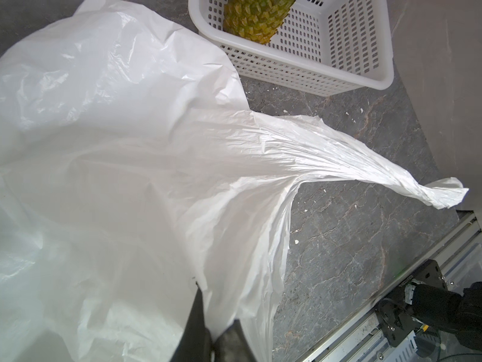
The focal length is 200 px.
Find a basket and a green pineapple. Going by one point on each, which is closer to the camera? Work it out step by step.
Basket: pixel (327, 54), depth ~ 42.5 cm
Green pineapple: pixel (253, 18), depth ~ 30.9 cm
Comparison: 30.9 < 42.5
Closer to the camera: green pineapple
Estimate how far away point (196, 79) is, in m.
0.196
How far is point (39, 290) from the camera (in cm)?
18.8
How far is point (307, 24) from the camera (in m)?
0.437
